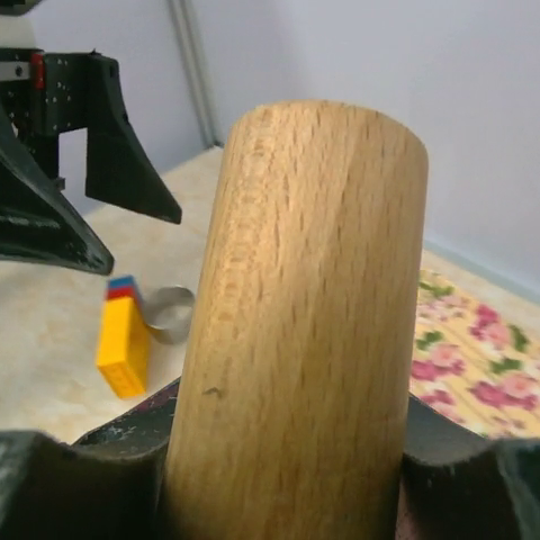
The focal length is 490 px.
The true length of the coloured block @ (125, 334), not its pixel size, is 11.4 cm.
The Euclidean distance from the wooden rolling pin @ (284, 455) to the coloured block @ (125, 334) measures 51.7 cm.
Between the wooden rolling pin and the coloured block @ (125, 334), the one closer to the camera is the wooden rolling pin.
